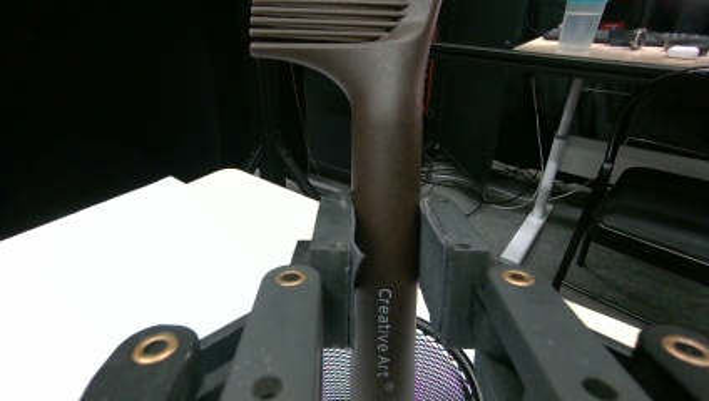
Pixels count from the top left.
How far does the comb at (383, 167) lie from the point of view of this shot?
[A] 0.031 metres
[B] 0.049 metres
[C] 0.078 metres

C

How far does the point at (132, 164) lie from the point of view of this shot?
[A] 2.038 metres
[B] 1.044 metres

B

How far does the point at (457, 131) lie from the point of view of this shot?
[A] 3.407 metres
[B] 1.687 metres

B

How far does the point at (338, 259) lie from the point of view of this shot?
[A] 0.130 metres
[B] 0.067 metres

B

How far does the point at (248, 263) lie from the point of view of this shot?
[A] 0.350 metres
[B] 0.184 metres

A

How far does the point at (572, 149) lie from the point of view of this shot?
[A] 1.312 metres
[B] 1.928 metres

A

